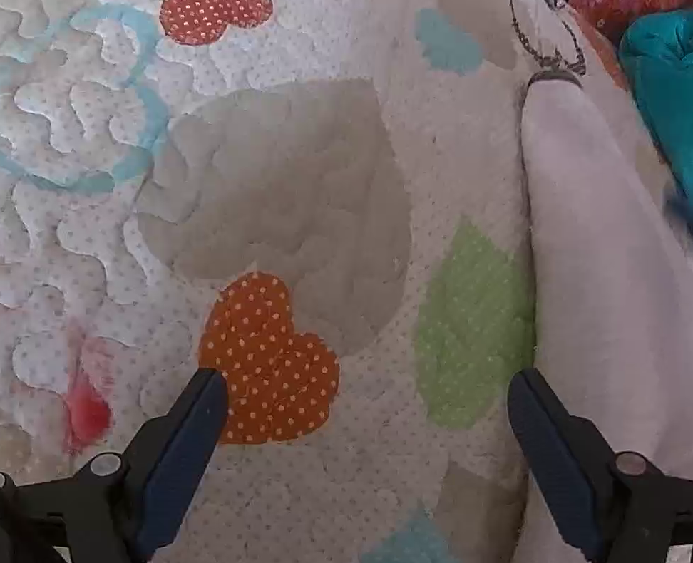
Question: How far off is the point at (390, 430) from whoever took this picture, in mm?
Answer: Roughly 161 mm from the viewpoint.

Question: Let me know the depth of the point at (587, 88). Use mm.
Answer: That's 309 mm.

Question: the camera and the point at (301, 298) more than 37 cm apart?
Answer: nope

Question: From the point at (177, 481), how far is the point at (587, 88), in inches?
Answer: approx 15.4 in

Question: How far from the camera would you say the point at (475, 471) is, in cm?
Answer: The depth is 17.1 cm.

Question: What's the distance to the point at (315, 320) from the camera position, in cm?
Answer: I'd estimate 16.0 cm.

